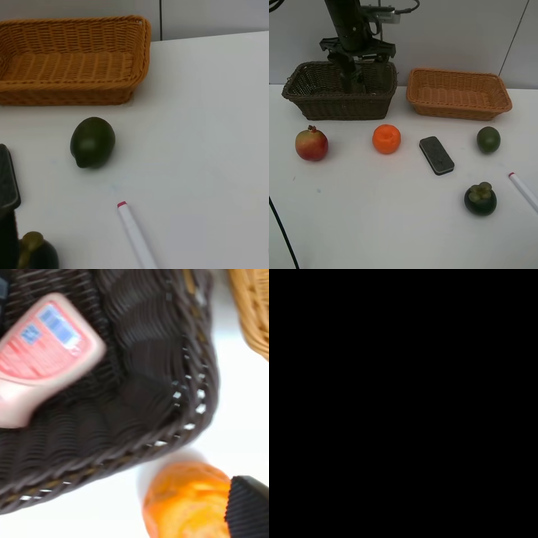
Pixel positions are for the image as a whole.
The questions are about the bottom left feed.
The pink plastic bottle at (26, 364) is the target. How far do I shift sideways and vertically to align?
0.049 m left and 0.018 m up
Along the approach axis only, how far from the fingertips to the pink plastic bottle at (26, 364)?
About 0.097 m
